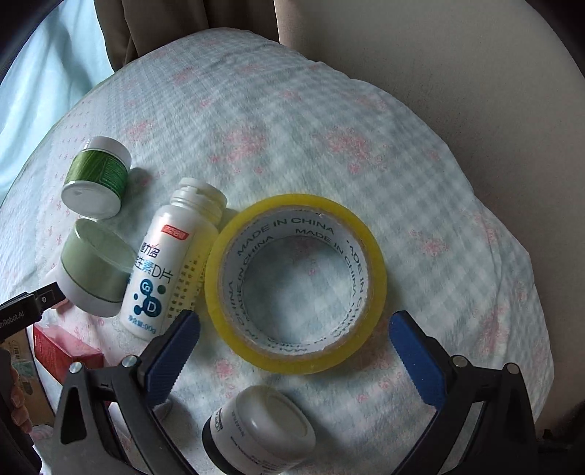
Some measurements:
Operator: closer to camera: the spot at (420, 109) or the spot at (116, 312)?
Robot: Should be the spot at (116, 312).
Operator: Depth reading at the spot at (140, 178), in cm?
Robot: 17.6 cm from the camera.
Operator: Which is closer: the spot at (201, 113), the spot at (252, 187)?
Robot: Going with the spot at (252, 187).
